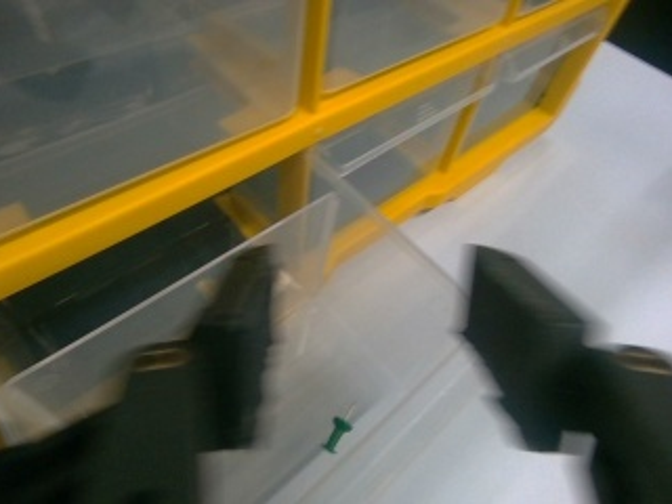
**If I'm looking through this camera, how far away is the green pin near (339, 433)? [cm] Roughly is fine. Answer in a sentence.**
The green pin near (339, 433) sits 21 cm from the camera.

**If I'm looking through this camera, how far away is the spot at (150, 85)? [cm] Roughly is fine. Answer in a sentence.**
The spot at (150, 85) sits 11 cm from the camera.

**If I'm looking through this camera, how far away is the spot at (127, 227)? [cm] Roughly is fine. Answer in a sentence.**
The spot at (127, 227) sits 13 cm from the camera.

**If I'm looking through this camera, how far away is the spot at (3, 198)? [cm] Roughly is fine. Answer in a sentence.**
The spot at (3, 198) sits 10 cm from the camera.

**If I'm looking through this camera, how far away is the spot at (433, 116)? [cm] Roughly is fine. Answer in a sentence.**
The spot at (433, 116) sits 21 cm from the camera.

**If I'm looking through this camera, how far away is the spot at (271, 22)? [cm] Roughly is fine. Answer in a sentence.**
The spot at (271, 22) sits 12 cm from the camera.

